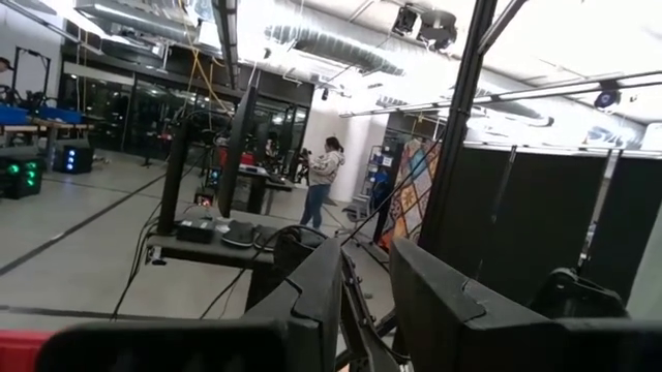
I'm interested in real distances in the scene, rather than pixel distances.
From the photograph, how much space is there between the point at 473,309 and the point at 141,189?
6145 mm

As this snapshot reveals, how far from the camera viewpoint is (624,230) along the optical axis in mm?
2148

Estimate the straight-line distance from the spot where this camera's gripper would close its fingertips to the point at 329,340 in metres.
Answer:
0.042

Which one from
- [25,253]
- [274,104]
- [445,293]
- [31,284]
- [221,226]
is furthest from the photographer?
[274,104]

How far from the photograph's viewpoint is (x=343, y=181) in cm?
567.8

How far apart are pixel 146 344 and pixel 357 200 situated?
18.187ft

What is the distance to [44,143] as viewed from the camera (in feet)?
15.784

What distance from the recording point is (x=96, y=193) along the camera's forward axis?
4.731 meters

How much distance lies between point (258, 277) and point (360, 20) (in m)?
3.763

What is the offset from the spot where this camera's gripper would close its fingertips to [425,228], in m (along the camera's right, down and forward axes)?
(0.190, 0.067, 0.620)

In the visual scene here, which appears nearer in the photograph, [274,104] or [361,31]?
[361,31]

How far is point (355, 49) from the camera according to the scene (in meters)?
4.183

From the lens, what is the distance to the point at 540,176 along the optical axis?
9.160 ft

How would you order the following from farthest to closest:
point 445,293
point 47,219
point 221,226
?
point 47,219 > point 221,226 > point 445,293

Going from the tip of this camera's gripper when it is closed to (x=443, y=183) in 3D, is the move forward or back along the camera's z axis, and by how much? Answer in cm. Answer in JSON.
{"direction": "forward", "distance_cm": 60.0}

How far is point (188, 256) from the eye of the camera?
1097mm

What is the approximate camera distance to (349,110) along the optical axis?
18.247ft

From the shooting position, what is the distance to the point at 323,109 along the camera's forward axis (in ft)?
18.287

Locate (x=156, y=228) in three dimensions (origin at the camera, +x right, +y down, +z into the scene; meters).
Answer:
(-0.591, 0.132, 1.112)

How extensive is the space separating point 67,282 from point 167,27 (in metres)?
3.716

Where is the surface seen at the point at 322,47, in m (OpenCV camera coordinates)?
(-0.145, -1.802, 4.225)

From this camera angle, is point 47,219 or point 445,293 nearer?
point 445,293

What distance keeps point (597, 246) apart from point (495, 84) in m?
2.308

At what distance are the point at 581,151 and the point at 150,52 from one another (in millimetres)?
5929

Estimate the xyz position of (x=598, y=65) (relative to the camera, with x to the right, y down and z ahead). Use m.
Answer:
(2.649, -1.239, 3.314)

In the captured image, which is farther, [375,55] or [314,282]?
[375,55]

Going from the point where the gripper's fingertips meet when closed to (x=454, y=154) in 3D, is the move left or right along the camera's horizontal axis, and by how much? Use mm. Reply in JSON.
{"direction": "right", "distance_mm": 244}
